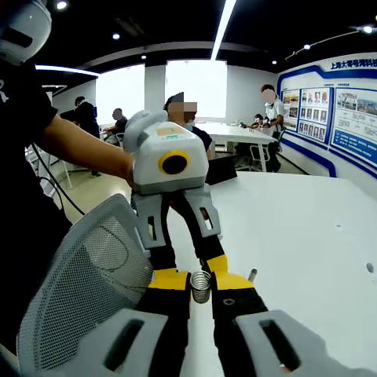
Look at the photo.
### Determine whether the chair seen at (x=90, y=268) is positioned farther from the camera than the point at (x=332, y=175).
no

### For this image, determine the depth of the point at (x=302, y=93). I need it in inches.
99.3 in

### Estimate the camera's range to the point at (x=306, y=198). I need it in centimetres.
57.1 cm

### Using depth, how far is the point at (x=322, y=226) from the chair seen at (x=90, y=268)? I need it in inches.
25.3 in

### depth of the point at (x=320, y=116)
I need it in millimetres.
2109 mm

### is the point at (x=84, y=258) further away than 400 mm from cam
no

